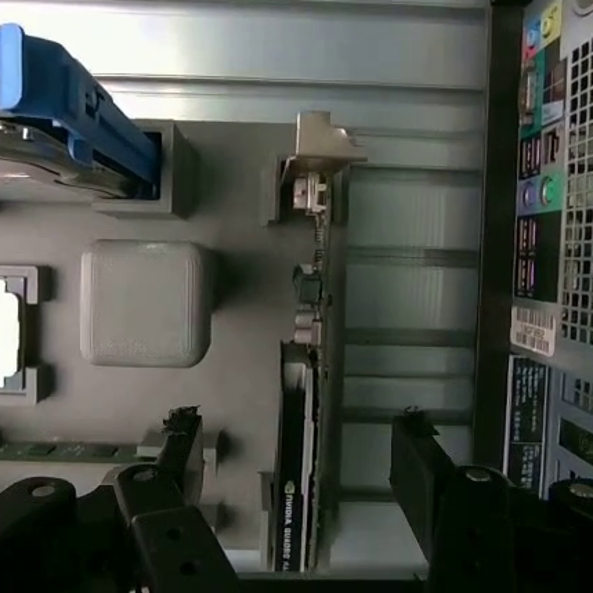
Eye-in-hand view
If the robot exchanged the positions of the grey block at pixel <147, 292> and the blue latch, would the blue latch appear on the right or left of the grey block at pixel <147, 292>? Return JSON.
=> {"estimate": "right"}
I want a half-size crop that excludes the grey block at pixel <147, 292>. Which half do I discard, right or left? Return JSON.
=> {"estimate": "left"}
